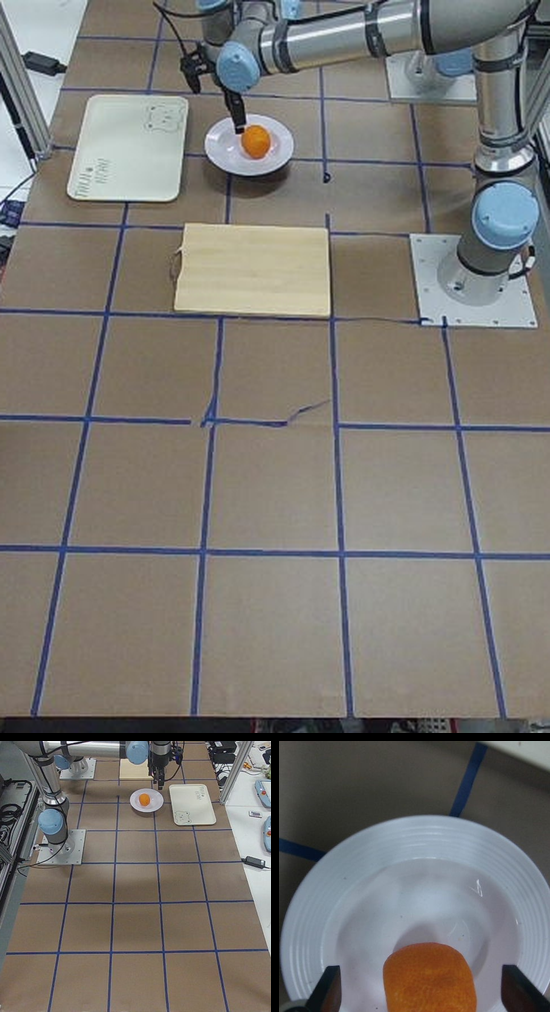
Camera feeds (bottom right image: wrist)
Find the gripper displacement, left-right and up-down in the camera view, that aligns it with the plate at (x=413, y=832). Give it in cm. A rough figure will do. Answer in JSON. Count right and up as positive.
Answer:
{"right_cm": 0, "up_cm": 9}
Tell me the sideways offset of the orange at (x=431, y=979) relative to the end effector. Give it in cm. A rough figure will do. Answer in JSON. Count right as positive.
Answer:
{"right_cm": 1}
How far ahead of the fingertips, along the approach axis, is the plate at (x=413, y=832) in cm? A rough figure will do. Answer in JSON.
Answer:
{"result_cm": 4}
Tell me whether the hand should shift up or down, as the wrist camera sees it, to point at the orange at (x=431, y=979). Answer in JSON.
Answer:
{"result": "down"}
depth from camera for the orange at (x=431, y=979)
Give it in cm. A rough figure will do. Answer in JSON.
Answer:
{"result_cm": 18}
